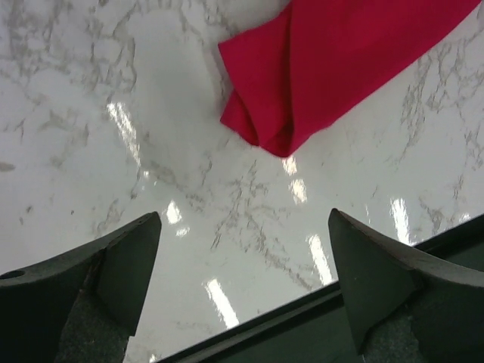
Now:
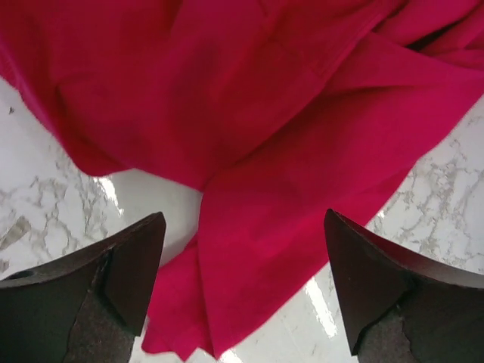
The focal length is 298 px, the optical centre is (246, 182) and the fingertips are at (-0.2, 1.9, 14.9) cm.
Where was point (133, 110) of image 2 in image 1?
out of view
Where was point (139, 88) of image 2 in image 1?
out of view
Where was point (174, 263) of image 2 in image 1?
[265, 30]
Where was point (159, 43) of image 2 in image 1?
out of view
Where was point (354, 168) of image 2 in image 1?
out of view
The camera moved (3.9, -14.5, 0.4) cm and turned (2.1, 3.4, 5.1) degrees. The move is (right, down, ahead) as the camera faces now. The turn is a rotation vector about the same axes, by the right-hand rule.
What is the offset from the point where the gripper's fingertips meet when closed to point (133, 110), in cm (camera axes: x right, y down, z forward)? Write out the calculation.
Match in image 1: out of view, so can't triangulate
Estimated depth ≈ 14.6 cm
Right of the camera = (x - centre x) × depth / focal length = (133 - 246) × 14.6 / 298 = -5.5 cm
Down from the camera = (y - centre y) × depth / focal length = (110 - 182) × 14.6 / 298 = -3.5 cm
Offset = (right, down, depth) - fingertips = (-5.5, -3.5, 14.6) - (-0.2, 1.9, 14.9) = (-5.3, -5.4, -0.3) cm
Is that point where the fingertips would close? no
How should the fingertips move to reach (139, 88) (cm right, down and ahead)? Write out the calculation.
Match in image 1: out of view, so can't triangulate
Estimated depth ≈ 14.7 cm
Right of the camera = (x - centre x) × depth / focal length = (139 - 246) × 14.7 / 298 = -5.3 cm
Down from the camera = (y - centre y) × depth / focal length = (88 - 182) × 14.7 / 298 = -4.6 cm
Offset = (right, down, depth) - fingertips = (-5.3, -4.6, 14.7) - (-0.2, 1.9, 14.9) = (-5.1, -6.5, -0.2) cm
Is that point where the fingertips would close? no
